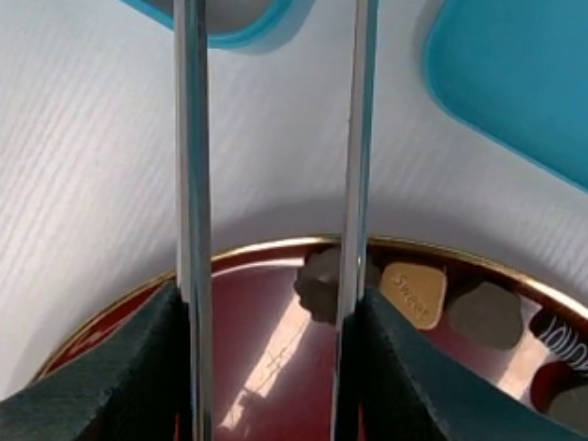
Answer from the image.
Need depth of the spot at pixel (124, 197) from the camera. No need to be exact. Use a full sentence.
In this image, the depth of the spot at pixel (124, 197) is roughly 29 cm.
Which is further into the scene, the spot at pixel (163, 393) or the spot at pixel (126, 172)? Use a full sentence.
Of the two, the spot at pixel (163, 393) and the spot at pixel (126, 172), the farther is the spot at pixel (126, 172).
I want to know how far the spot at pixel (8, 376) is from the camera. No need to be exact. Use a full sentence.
Looking through the camera, the spot at pixel (8, 376) is about 31 cm away.
